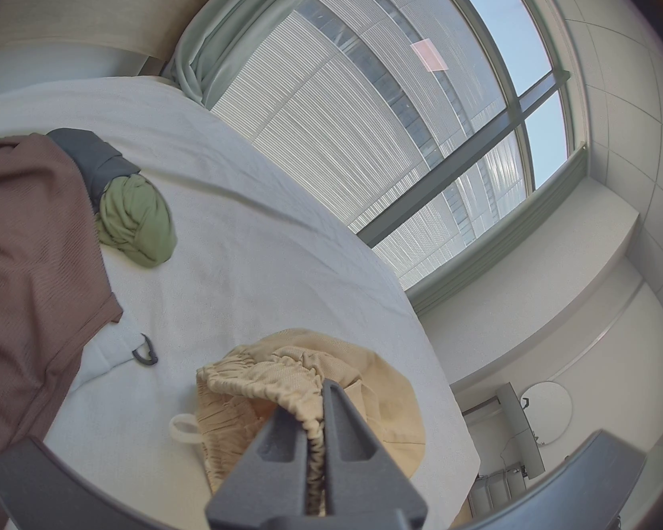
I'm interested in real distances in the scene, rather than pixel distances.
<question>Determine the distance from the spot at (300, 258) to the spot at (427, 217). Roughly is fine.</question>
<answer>1371 millimetres.</answer>
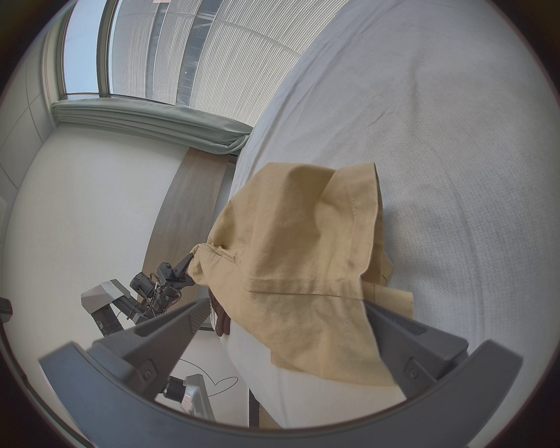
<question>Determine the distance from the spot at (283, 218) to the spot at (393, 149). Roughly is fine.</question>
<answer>132 millimetres.</answer>
